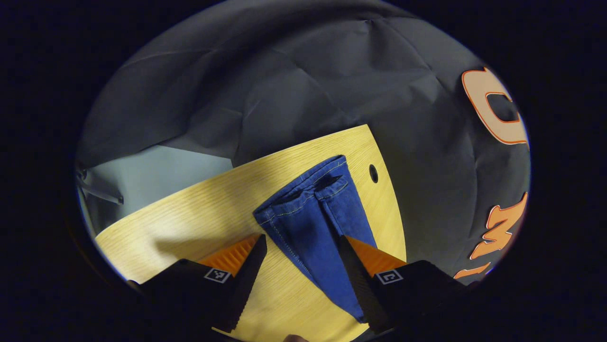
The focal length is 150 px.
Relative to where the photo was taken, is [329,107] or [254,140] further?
[254,140]

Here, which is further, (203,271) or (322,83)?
(322,83)

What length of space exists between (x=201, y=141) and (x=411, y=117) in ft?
2.869

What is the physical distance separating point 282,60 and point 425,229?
0.849 m

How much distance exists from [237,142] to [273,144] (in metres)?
0.205

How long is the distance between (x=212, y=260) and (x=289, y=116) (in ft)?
1.607

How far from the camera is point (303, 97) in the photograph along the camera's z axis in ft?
1.358

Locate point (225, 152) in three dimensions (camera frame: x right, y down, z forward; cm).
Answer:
(-40.8, -13.0, 70.3)

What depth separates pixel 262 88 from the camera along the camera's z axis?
1.335 ft

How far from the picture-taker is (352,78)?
329mm

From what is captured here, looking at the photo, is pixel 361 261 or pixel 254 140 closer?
pixel 361 261

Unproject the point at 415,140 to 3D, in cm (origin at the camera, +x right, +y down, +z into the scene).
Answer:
(33.5, -11.4, 35.4)

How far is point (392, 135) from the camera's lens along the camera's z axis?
1.315ft

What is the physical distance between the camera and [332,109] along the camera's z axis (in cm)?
42.6

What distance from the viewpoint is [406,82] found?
0.270 m

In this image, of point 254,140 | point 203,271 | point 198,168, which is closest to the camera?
point 203,271

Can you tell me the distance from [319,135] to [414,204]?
0.456 metres

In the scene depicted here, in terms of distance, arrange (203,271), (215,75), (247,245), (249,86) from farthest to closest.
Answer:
(249,86) → (215,75) → (247,245) → (203,271)

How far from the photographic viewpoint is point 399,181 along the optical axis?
454 millimetres

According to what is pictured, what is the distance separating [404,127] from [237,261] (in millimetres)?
499

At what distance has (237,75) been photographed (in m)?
0.351

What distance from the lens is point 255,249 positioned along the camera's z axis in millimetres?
113

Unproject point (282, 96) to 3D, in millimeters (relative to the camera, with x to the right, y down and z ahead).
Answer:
(-67, -282, 421)
